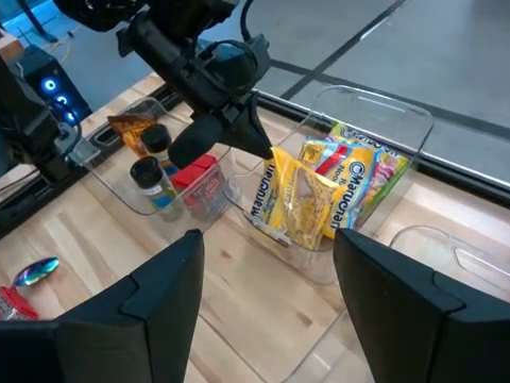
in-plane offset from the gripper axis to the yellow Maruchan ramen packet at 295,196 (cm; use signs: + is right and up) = [5.1, -9.9]
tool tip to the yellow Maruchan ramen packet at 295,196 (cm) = 31.3
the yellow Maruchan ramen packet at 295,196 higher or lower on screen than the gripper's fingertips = higher
